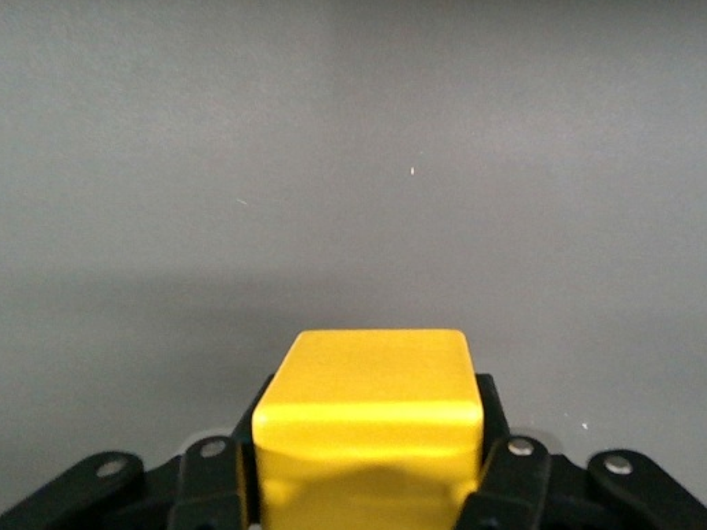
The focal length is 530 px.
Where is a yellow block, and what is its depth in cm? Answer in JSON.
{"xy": [367, 421], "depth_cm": 11.2}
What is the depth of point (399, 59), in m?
0.379
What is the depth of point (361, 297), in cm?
39.8
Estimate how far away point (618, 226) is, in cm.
39.2
